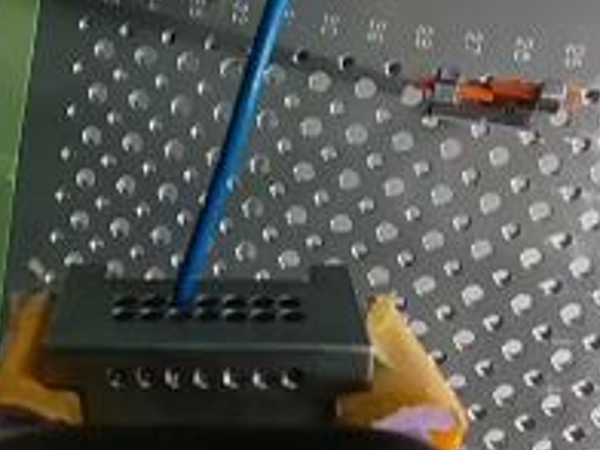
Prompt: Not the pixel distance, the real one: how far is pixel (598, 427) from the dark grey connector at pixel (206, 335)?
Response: 33.0 cm

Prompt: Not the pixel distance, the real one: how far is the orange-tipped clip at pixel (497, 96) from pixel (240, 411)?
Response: 15.0 cm

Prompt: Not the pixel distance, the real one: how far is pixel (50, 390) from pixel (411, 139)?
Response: 30.4 cm

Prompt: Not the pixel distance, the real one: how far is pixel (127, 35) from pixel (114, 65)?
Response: 1.5 cm

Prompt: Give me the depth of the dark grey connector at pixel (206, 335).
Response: 11.8 cm

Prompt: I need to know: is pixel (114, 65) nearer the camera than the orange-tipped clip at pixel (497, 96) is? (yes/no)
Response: no

